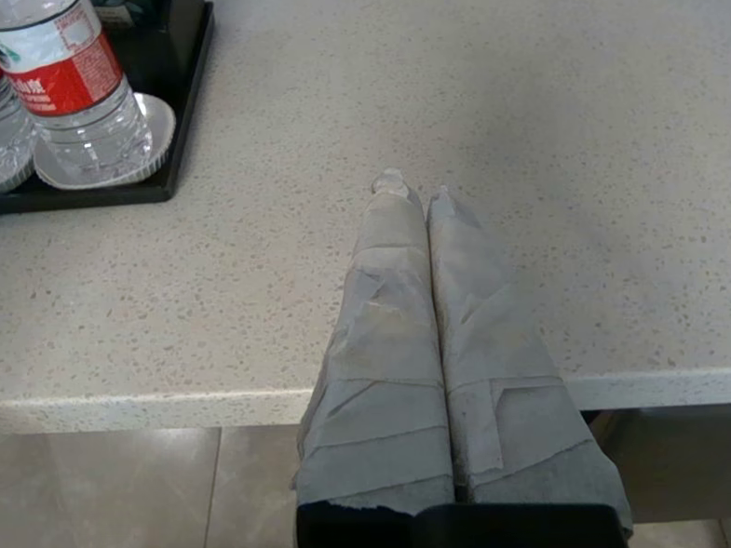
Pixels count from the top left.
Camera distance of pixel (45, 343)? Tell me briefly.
Close to 0.300 m.
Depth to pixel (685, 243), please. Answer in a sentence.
I'd say 0.321 m.
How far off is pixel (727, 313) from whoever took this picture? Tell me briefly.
About 0.294 m.
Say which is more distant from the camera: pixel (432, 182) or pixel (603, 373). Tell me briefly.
Probably pixel (432, 182).
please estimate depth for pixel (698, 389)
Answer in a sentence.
It's 0.285 m away.
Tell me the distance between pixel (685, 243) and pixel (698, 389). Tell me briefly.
Close to 0.081 m.
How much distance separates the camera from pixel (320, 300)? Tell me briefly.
Somewhere near 0.309 m.
